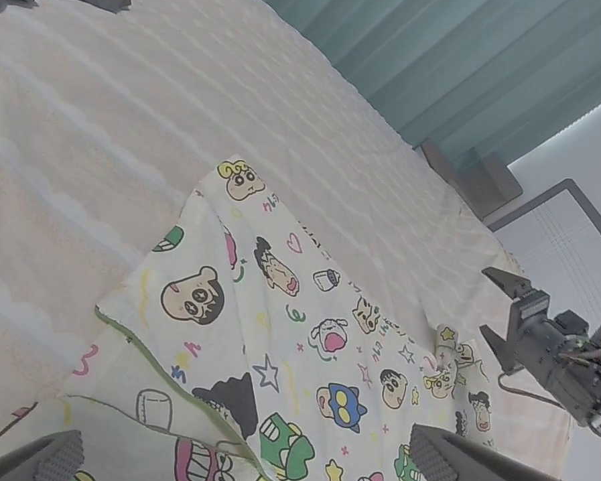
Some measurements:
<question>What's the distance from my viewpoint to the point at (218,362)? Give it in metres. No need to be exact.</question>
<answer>around 0.21 m</answer>
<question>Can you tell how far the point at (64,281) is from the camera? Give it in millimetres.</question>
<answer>around 172 mm</answer>
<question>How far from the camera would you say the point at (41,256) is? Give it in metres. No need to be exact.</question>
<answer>around 0.17 m</answer>
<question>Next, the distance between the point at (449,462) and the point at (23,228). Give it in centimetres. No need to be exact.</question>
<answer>around 23 cm</answer>
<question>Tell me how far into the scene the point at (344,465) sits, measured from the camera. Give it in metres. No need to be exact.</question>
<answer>around 0.25 m</answer>
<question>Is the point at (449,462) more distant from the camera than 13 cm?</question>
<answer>no</answer>
